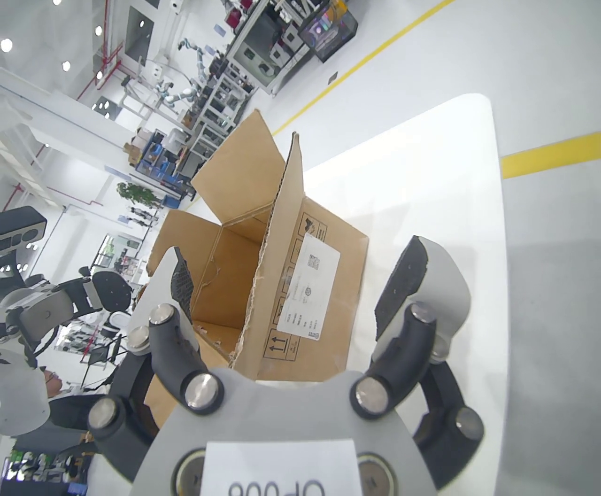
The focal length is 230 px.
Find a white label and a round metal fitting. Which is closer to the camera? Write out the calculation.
White label: pixel (307, 298), depth ≈ 29.2 cm
Round metal fitting: pixel (161, 312), depth ≈ 7.2 cm
Comparison: 7.2 < 29.2
Answer: round metal fitting
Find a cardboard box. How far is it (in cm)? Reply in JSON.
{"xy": [241, 262], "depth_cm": 59.6}
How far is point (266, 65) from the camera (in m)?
3.11
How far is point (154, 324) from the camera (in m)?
0.07
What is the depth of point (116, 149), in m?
4.64
